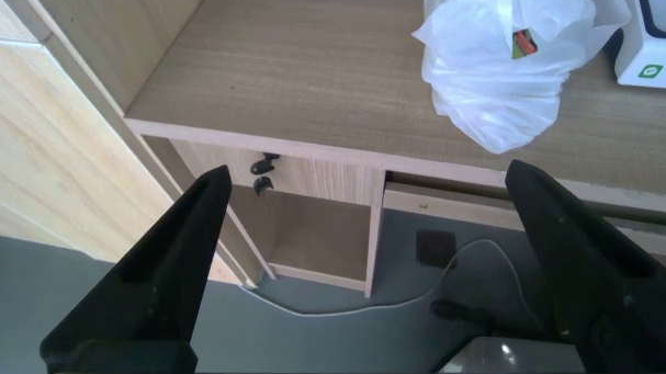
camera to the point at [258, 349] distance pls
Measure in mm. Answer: 915
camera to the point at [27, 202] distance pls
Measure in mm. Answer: 676
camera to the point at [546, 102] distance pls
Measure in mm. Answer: 327
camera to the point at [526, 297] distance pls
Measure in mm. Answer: 951
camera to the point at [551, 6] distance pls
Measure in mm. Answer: 269
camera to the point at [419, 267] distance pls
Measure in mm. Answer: 1010
